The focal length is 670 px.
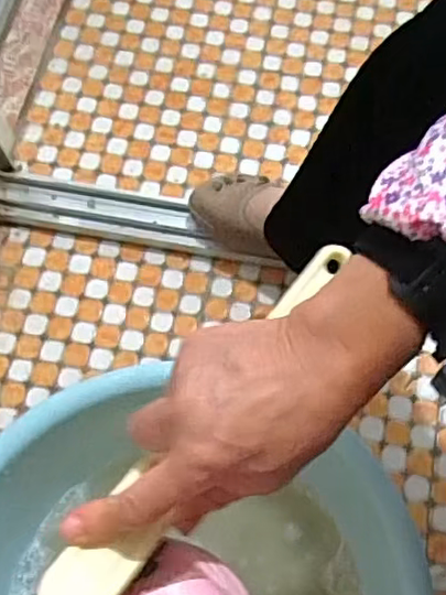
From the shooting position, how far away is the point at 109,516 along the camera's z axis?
324 millimetres

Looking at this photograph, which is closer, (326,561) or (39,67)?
(326,561)

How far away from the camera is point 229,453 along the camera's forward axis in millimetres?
306

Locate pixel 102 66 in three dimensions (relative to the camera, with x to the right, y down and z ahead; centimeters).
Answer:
(-16.1, -31.8, 100.0)

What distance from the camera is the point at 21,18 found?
40.71 inches

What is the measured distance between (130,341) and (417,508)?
0.391 metres

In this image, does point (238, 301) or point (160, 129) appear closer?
point (238, 301)

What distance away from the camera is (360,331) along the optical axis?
1.010ft

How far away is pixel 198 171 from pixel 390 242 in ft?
2.075

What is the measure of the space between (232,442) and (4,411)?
1.839ft

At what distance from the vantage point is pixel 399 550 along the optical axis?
1.899 feet

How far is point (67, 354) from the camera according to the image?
0.824m

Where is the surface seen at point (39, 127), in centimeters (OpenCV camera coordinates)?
(-24.2, -22.5, 96.9)

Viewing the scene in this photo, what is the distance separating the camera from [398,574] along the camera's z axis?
570 millimetres

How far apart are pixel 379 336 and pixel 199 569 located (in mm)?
156

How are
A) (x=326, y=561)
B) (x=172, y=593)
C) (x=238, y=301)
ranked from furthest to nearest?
1. (x=238, y=301)
2. (x=326, y=561)
3. (x=172, y=593)

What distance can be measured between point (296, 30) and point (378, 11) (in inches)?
4.82

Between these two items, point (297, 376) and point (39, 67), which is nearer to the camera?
point (297, 376)

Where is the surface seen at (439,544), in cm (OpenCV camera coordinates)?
(23.8, 27.1, 69.2)

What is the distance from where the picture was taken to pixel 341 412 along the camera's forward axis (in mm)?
312

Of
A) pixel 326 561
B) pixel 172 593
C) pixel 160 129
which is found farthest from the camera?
pixel 160 129

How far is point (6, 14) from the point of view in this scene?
3.388 feet

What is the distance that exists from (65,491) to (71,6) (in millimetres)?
702
